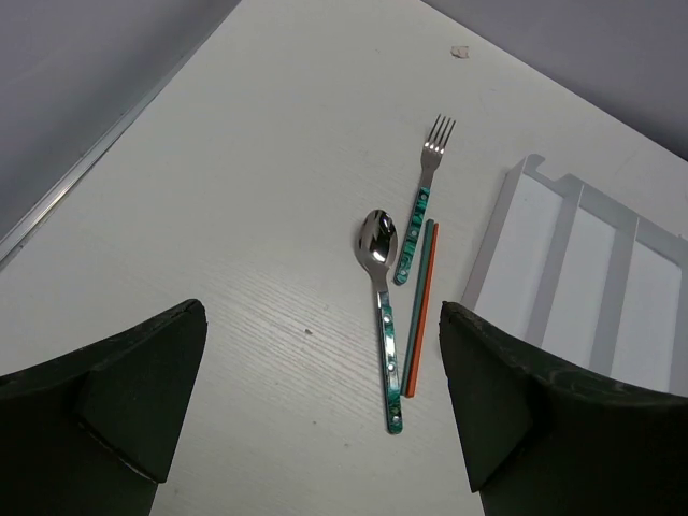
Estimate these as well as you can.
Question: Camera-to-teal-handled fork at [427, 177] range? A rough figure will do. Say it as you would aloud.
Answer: forty-eight centimetres

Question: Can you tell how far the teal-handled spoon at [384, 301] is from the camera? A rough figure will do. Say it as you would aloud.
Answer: forty-two centimetres

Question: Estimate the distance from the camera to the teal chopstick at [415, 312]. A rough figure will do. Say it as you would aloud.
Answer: forty-three centimetres

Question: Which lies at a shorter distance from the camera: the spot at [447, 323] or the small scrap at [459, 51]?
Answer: the spot at [447, 323]

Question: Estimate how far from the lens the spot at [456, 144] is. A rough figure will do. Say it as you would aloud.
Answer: fifty-one centimetres

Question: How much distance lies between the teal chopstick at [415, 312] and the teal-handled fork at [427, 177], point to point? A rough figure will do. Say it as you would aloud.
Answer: sixteen centimetres

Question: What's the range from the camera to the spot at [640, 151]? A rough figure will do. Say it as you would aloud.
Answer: sixty centimetres

